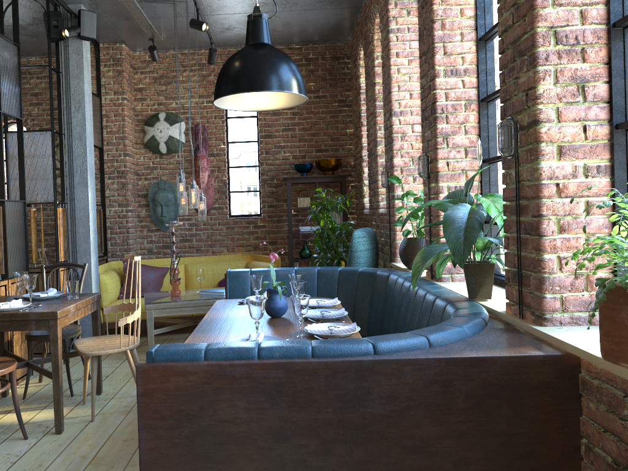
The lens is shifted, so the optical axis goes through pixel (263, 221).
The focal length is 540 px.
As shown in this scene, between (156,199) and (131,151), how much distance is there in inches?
25.2

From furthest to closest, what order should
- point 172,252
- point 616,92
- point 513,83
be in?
point 172,252 > point 513,83 > point 616,92

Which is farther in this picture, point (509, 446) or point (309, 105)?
point (309, 105)

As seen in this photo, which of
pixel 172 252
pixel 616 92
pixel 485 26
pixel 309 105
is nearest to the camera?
pixel 616 92

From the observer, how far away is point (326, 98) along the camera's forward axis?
21.7 ft

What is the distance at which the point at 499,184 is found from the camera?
291cm

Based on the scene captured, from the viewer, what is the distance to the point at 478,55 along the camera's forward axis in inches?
120

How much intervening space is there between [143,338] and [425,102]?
12.3 ft

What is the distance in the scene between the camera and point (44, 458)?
2.85m

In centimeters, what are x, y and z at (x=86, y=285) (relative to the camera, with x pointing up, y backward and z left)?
(-62, -522, 170)

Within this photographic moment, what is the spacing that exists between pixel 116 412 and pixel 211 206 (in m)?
3.49

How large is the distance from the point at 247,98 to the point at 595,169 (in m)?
1.92

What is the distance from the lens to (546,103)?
1852 mm

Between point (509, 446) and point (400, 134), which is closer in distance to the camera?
point (509, 446)

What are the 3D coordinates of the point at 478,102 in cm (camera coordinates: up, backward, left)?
(67, -305, -122)

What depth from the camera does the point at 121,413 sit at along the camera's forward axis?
3.48 meters

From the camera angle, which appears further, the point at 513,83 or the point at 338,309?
the point at 338,309

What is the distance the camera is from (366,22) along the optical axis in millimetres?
5296

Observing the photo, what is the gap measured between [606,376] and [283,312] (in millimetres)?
1733

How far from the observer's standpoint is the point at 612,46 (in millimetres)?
1826

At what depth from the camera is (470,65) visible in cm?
306

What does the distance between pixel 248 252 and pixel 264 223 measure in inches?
16.3

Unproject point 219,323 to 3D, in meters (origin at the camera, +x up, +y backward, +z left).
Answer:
(-0.55, -2.93, 0.23)
